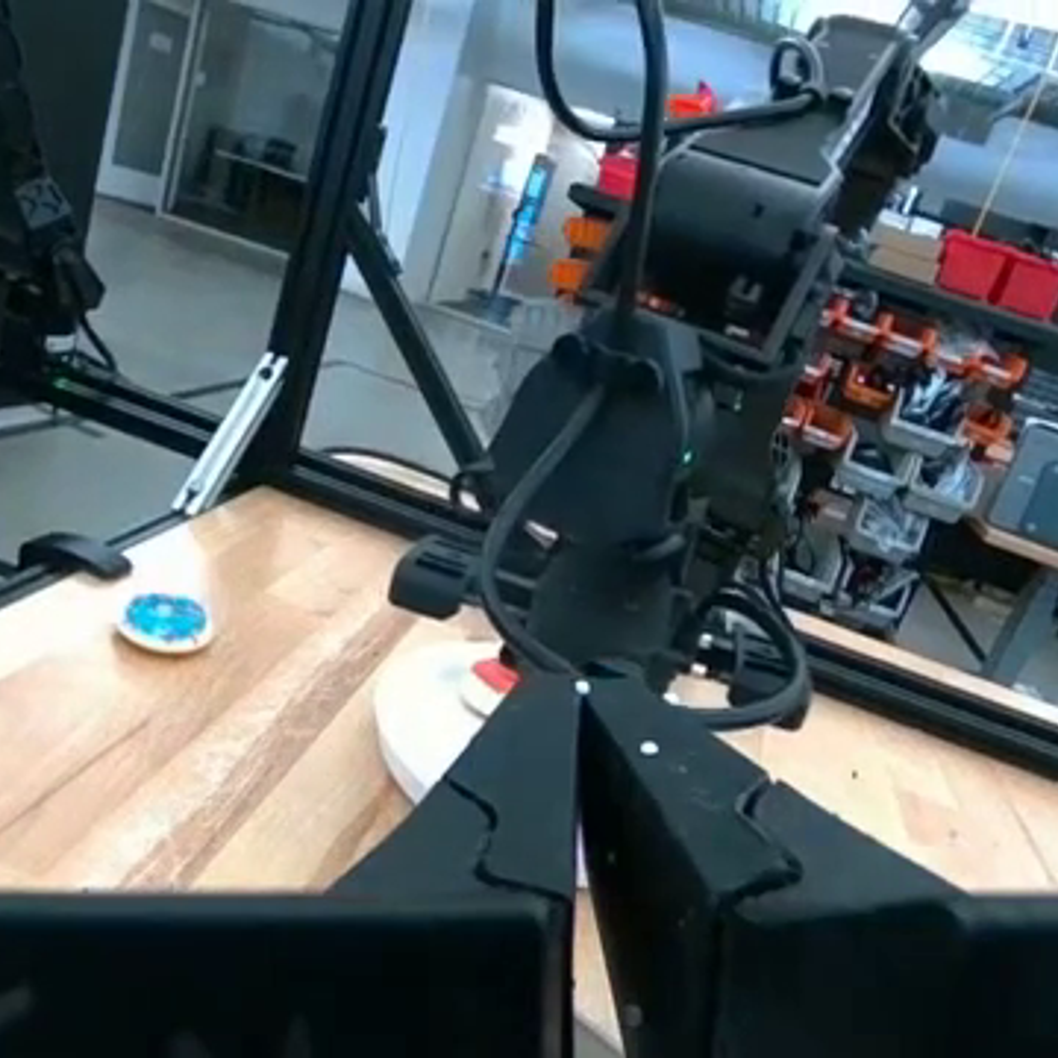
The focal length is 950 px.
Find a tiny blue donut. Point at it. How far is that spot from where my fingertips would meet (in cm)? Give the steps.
Where the fingertips would meet: pixel (574, 697), depth ~ 10.9 cm
Tiny blue donut: pixel (166, 618), depth ~ 50.6 cm
Ahead = object depth - fingertip depth = 50.6 - 10.9 = 39.7 cm
Right of the fingertips ~ -17.9 cm
Down from the fingertips ~ 2.6 cm
Total distance = sqrt(ahead**2 + right**2 + down**2) = sqrt(39.7**2 + (-17.9)**2 + 2.6**2) = 43.6 cm
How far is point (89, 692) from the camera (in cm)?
44.6
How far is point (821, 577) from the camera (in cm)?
228.1
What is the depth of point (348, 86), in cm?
68.3
